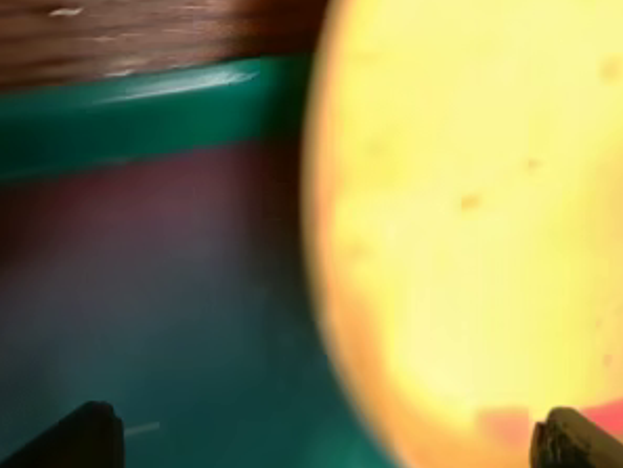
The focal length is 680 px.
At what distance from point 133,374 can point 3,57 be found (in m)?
0.064

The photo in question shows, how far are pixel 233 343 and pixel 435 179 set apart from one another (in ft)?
0.176

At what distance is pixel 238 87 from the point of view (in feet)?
0.442

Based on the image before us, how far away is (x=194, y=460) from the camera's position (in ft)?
0.473

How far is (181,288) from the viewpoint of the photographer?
0.137m

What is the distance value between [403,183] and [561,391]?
74mm

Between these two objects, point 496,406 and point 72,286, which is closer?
point 72,286

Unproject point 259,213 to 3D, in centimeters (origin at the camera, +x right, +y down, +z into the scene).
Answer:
(-1.1, -0.4, 14.1)

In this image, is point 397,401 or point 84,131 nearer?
point 84,131

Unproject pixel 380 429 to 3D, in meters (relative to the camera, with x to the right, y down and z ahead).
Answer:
(0.014, 0.040, 0.143)

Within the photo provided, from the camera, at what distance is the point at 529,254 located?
157 millimetres

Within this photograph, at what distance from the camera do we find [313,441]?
0.154 m

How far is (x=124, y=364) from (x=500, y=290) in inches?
3.28

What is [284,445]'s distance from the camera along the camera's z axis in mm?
151

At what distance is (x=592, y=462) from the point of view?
0.255 ft

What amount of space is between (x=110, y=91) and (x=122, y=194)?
19 millimetres

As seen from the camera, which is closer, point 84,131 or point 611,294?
point 84,131

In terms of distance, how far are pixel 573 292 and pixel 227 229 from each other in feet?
0.284

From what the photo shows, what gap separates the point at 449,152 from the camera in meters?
0.141

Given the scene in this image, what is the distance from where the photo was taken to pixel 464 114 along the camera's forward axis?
0.139m

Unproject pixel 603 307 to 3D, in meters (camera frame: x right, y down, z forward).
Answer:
(0.074, 0.018, 0.170)
